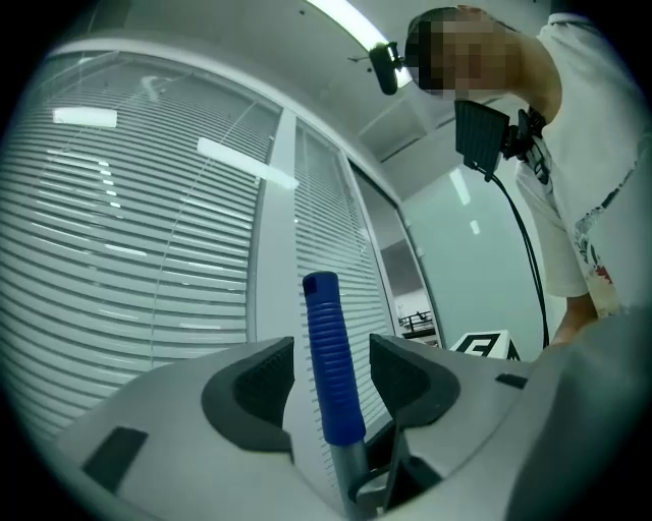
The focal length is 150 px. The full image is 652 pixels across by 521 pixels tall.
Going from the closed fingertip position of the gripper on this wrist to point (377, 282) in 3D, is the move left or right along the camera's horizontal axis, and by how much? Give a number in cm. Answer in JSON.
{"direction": "right", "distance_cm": 18.2}

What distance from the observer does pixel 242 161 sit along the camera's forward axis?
372mm

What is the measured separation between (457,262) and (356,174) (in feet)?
4.025

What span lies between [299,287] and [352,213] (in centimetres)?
51.1

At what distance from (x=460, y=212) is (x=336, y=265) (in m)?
1.511

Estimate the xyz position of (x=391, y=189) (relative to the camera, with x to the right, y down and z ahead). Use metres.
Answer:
(0.800, -0.935, 1.839)

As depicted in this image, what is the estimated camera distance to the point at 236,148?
1.229 feet

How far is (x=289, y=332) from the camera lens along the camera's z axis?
10.57 inches

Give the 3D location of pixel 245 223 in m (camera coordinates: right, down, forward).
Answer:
(-0.190, -0.084, 0.312)

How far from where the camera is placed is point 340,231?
22.43 inches

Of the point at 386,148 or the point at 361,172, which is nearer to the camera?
the point at 361,172

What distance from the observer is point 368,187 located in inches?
57.73

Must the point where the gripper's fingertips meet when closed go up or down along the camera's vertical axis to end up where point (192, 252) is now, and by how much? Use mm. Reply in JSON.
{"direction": "up", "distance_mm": 67}

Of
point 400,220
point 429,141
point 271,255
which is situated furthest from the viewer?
point 429,141

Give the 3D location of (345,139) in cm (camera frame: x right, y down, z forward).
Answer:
(15.6, -125.0, 134.5)

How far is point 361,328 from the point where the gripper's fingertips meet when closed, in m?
0.368

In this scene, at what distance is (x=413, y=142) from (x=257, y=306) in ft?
11.044

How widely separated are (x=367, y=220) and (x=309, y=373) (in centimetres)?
71.4

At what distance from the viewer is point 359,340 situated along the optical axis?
0.409 meters

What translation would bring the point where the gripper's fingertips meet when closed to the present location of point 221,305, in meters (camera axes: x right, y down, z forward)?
(-0.192, 0.023, 0.113)

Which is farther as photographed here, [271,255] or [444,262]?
[444,262]

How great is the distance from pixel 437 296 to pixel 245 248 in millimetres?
1570

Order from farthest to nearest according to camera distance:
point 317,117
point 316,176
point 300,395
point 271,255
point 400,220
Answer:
point 400,220 > point 317,117 > point 316,176 > point 271,255 > point 300,395

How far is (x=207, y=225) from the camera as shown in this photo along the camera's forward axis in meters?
0.251

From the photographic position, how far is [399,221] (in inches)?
65.46

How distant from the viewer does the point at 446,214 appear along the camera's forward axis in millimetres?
1293

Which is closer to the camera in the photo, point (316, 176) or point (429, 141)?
point (316, 176)
